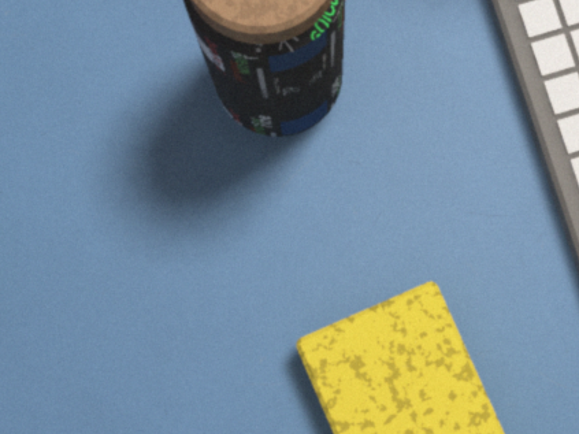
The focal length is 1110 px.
Question: So how far away from us is the sponge located at (414, 422) in this picture, in cm? Roughly is fine. Number only.
Answer: 47

Question: Distance of the jar located at (267, 13) from the lens, in cm? Roughly is fine. Number only.
Answer: 38

Question: Do you think the surface at (374, 394) or the surface at (301, 41) is closer to the camera?
Answer: surface at (301, 41)

Question: How far does the camera sit from the surface at (229, 95), in cm? Roughly is fine. Number only.
Answer: 47

